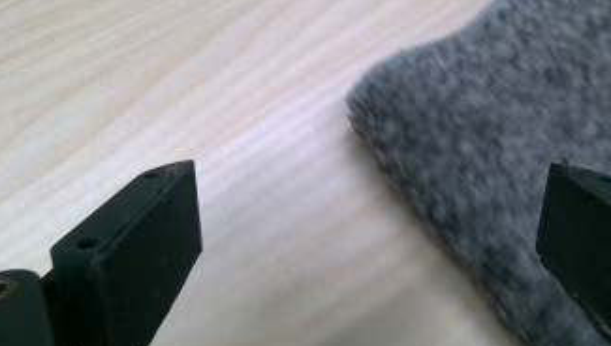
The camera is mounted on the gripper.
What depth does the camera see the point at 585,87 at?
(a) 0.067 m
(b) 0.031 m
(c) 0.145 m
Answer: c
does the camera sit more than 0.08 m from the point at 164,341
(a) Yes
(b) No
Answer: a
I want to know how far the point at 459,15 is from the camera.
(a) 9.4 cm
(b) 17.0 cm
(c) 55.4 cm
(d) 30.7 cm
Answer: b
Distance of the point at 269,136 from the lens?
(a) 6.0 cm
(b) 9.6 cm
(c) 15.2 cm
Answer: c
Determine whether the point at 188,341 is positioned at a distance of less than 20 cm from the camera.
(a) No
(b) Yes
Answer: b
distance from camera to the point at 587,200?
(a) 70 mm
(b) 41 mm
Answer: a
